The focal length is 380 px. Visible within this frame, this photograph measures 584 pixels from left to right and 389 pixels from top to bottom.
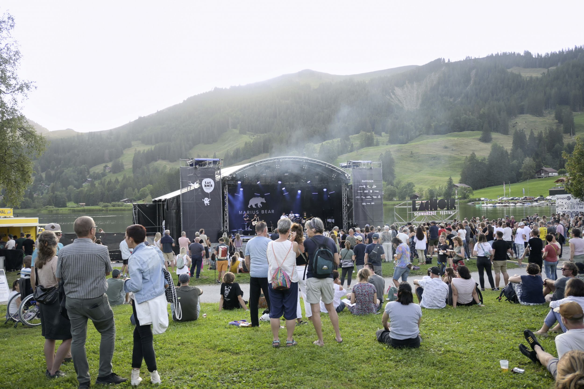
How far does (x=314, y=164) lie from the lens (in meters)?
21.3

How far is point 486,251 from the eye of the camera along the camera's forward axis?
7480 millimetres

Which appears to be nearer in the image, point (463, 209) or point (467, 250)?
point (467, 250)

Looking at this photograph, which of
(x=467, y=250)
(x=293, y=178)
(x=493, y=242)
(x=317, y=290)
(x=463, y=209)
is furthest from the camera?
(x=463, y=209)

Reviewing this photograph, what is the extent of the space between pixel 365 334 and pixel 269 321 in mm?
1431

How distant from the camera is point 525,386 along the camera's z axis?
3199 millimetres

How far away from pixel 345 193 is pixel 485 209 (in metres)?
46.6

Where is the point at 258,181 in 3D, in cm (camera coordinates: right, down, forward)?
(-202, -78, 2255)

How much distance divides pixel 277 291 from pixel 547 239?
6301mm

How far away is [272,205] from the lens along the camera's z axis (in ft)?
80.9

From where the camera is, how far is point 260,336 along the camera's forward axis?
4.52m

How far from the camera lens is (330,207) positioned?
24.7 metres

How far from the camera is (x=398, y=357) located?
3814mm

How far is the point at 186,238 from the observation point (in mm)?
11273

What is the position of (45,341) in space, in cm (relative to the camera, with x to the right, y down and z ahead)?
(-228, 136, 352)

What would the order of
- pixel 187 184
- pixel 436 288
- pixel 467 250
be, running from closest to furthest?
pixel 436 288, pixel 467 250, pixel 187 184

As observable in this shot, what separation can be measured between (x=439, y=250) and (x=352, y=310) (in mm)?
4159

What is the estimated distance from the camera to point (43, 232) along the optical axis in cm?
366

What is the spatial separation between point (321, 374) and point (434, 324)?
2.30 meters

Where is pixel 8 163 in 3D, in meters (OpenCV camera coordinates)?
(-11.67, -1.28, 15.62)

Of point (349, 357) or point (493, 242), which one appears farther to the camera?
point (493, 242)

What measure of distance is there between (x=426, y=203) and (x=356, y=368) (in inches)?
749

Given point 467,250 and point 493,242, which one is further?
point 467,250
